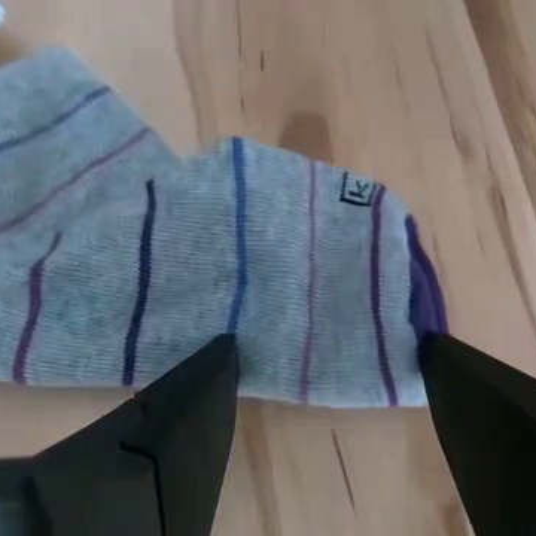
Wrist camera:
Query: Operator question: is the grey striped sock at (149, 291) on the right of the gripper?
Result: no
